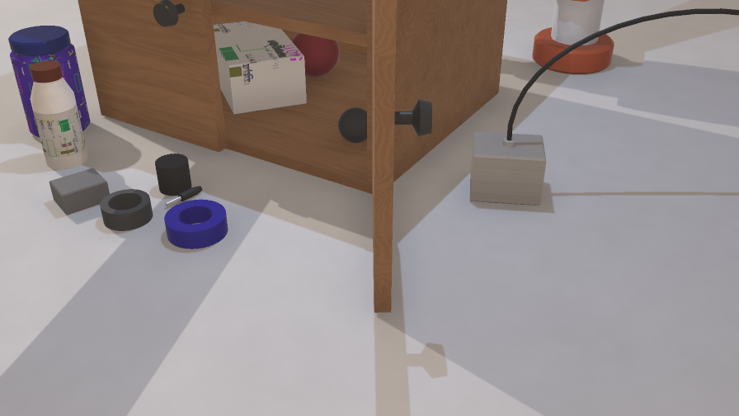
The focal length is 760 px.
- From where the camera is, is point x=662, y=339 the more distant one compared to the bottle at x=57, y=117? Reply YES or NO.
- NO
- From where the camera is, is the cap at x=173, y=174 the more distant one compared to point x=368, y=357? Reply YES or NO.
- YES
- From where the camera is, is point x=326, y=54 the more distant one compared to the block at x=79, y=191? Reply YES or NO.
- YES
- From where the camera is, is point x=562, y=118 the more distant one compared to point x=369, y=224? Reply YES or NO.
- YES
- From where the camera is, is point x=163, y=107 the more distant one compared to point x=222, y=19? Reply YES or NO.
- NO
- Please determine how far apart the bottle at x=57, y=117 and the cap at x=173, y=174 are. No need to be exact.
- Around 15 centimetres
